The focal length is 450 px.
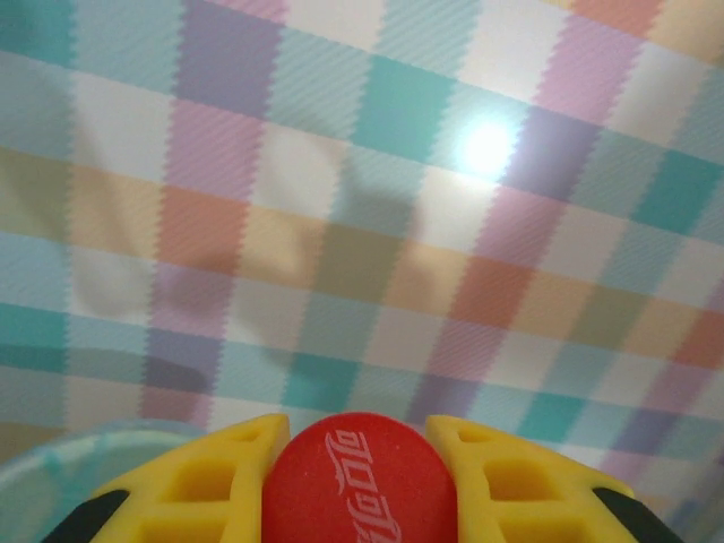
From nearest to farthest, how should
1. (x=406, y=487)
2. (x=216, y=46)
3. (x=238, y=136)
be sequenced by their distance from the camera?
(x=406, y=487), (x=216, y=46), (x=238, y=136)

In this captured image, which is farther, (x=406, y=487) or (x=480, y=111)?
(x=480, y=111)

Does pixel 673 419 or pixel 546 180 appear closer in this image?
pixel 546 180

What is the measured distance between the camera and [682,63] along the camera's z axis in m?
0.462

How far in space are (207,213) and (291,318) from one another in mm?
157

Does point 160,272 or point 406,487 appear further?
point 160,272

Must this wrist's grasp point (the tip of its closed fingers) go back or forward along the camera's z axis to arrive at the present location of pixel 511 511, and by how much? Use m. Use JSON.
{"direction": "back", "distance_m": 0.035}

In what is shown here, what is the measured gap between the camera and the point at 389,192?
485 mm

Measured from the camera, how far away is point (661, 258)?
560 millimetres

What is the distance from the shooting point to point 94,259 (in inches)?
18.87

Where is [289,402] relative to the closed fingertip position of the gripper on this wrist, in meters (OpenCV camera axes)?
(-0.089, 0.136, 0.497)

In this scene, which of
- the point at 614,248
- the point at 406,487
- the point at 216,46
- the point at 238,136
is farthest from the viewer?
the point at 614,248

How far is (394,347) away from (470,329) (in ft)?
0.330

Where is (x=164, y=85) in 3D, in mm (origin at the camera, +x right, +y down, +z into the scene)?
(-181, -178, 417)

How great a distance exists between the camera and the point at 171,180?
454mm

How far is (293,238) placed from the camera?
0.495 meters

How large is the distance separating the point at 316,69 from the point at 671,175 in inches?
16.70

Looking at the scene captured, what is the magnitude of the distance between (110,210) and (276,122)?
197 millimetres

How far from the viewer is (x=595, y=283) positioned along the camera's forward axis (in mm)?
564

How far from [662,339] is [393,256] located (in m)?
0.414

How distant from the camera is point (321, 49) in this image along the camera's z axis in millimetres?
420

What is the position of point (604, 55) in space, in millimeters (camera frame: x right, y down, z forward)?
(255, -222, 450)

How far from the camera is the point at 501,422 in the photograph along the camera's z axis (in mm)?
649

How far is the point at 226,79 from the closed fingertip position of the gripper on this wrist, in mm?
414

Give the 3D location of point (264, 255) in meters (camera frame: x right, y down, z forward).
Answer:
(-0.103, -0.020, 0.499)

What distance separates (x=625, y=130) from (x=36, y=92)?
597mm

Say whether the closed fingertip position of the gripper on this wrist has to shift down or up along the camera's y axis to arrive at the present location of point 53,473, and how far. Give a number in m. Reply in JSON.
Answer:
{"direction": "down", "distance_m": 0.144}
